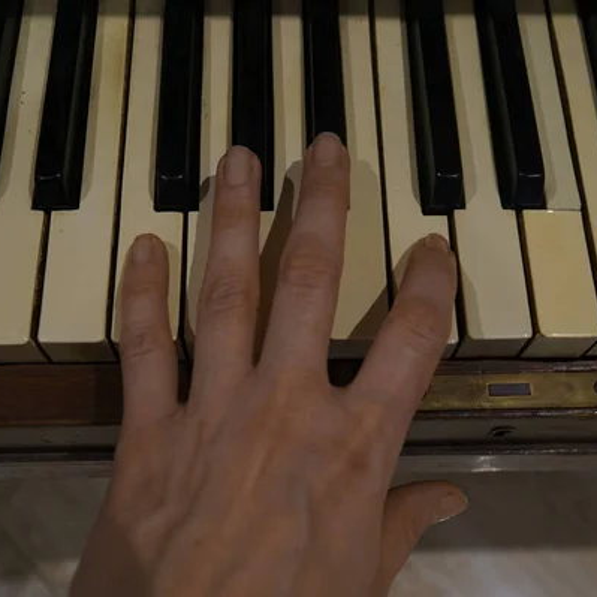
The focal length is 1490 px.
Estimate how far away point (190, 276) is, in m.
0.478
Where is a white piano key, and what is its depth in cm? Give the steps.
Position in the image: (560, 285)
Edge pixels: (552, 211), (567, 356)
Span in pixels = √((567 - 552)² + (356 - 211)²) = 146 px
Actual span ≈ 4.7 cm
Distance from the camera = focal length · actual span / span in pixels = 1490 · 4.7 / 146 = 48.0 cm
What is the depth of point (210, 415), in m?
0.447
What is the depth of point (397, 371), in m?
0.450
